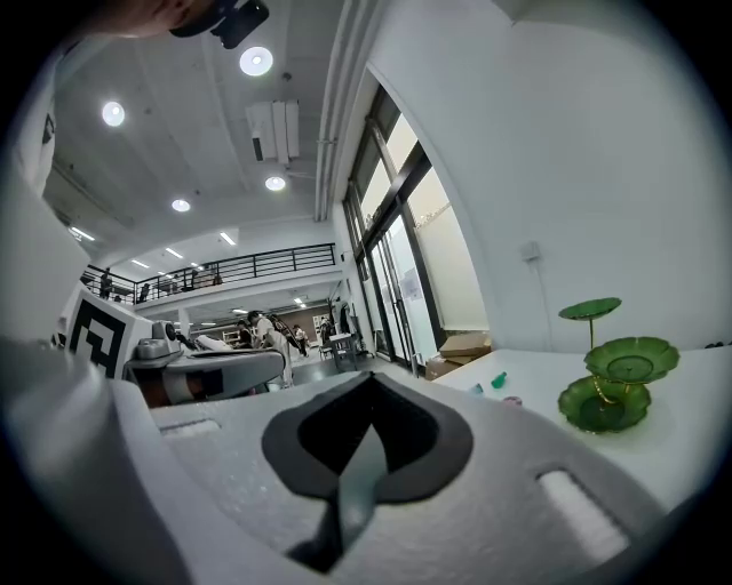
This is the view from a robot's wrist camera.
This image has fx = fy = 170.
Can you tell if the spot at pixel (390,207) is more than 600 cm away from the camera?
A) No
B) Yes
A)
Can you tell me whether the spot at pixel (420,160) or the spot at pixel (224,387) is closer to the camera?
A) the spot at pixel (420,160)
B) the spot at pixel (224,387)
B)
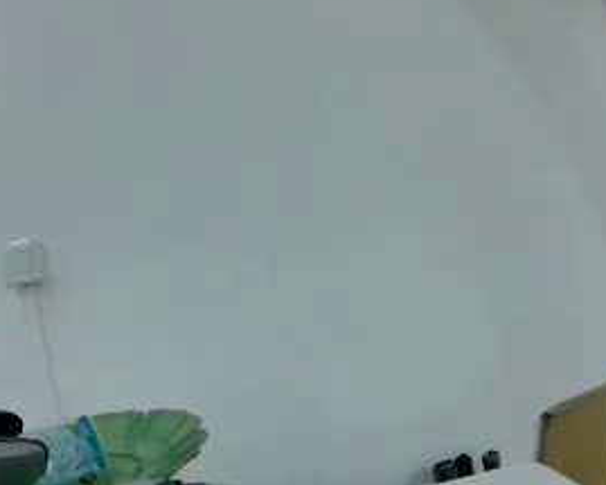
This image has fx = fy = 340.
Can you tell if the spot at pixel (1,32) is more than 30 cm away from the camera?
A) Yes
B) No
A)
